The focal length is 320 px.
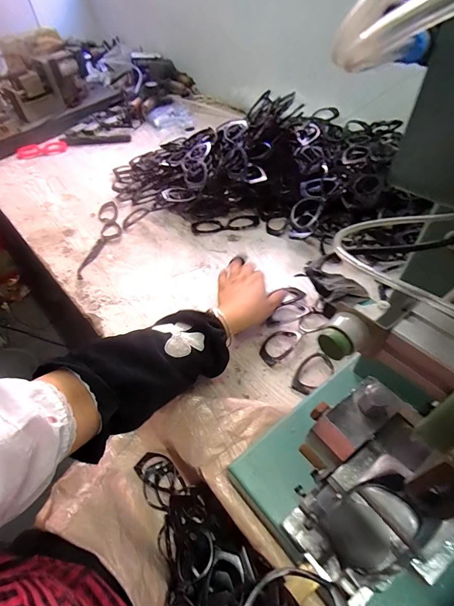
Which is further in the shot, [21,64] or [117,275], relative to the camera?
[21,64]

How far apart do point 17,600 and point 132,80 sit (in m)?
1.502

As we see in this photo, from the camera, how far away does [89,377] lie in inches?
12.52

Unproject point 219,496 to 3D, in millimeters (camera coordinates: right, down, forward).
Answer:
(-10, 237, 375)

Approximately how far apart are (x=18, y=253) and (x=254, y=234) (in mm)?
1292

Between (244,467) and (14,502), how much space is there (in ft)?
0.748

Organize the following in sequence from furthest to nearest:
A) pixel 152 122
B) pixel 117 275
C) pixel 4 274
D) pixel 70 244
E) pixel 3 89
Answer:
pixel 4 274
pixel 152 122
pixel 3 89
pixel 70 244
pixel 117 275

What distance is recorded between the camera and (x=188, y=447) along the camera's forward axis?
1.365 ft

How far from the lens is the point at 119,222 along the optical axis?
0.779 meters

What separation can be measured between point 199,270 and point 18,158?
0.744 metres

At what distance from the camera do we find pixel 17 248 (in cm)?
147.7

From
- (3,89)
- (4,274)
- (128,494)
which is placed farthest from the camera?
(4,274)

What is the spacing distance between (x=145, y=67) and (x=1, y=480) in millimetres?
1432

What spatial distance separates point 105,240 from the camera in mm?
738

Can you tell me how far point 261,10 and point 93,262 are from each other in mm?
1253

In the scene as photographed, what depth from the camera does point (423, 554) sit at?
183 mm

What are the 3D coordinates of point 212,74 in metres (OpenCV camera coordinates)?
(-0.071, -0.962, 1.480)

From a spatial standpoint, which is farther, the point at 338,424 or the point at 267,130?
the point at 267,130

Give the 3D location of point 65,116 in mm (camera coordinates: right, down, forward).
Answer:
(-529, -594, 1079)

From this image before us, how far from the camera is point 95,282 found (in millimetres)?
640

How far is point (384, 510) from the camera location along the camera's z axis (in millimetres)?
200

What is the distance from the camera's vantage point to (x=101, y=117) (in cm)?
112.6

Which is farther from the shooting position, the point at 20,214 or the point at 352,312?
the point at 20,214
